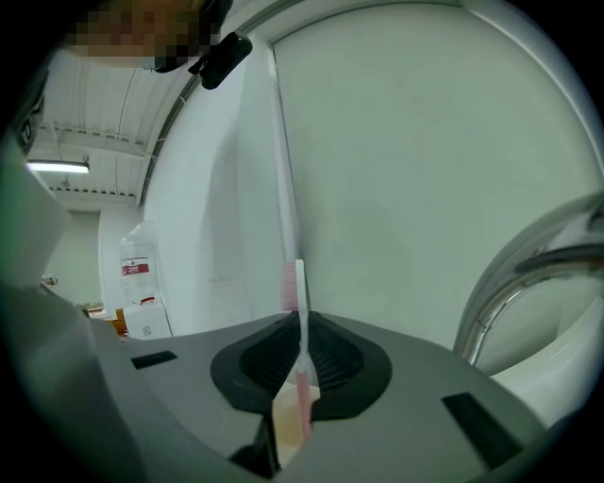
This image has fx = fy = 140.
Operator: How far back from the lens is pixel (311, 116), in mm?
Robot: Roughly 340 millimeters
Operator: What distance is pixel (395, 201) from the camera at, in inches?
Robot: Roughly 9.8 inches
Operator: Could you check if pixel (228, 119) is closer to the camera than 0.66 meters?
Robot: Yes
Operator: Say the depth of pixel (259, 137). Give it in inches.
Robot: Roughly 12.2 inches
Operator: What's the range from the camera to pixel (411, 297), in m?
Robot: Roughly 0.230 meters
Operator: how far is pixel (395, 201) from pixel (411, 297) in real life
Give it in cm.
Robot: Roughly 19.4 centimeters
